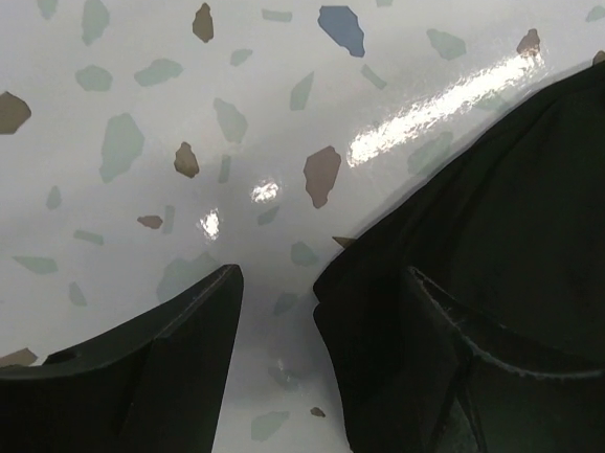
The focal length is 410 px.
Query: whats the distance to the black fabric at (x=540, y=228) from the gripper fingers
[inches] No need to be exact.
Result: Approximately 3 in
